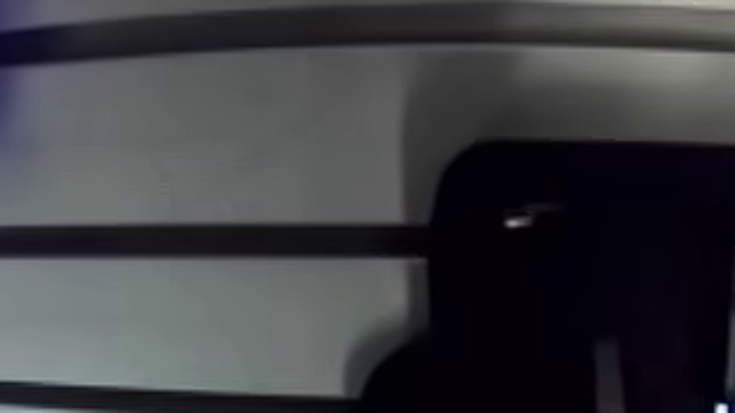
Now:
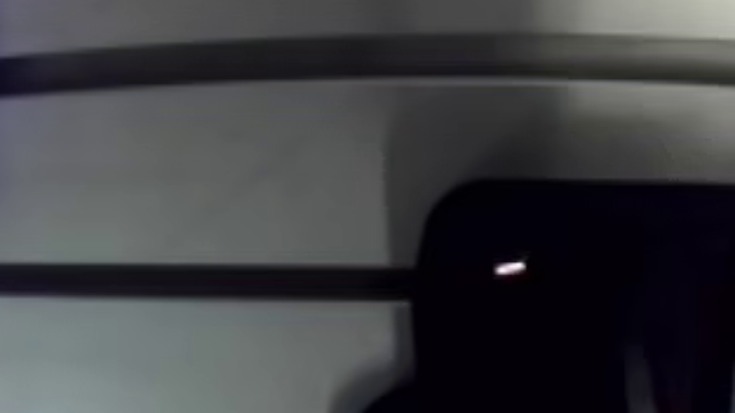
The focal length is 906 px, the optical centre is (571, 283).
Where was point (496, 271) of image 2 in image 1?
[508, 224]
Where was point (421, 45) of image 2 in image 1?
[434, 15]
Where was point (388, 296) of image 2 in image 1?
[403, 254]
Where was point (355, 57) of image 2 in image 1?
[372, 26]
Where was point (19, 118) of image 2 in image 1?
[51, 85]
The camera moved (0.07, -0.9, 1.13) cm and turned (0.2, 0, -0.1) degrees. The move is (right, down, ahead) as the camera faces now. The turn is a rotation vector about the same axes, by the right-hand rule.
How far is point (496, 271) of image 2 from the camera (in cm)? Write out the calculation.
Match in image 1: (508, 224)
Lens distortion: small
Without the rotation = (508, 224) rotated by (-0.2, 0, 0.1) degrees = (508, 227)
Shift in y = 227 - 271 = -44 px
Pixels from centre = 227 - 283 = -56 px
Depth = (focal length * move down - pixels from centre * move ahead) / shift = (906 * (-0.9) - (-56) * 1.13) / (-44) = (-815.4 - (-63.28)) / (-44) = -752.12 / (-44) = 17.1 cm
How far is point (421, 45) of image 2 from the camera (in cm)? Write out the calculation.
Match in image 1: (434, 15)
Lens distortion: too large to triangulate
Estimated depth ≈ 16.4 cm
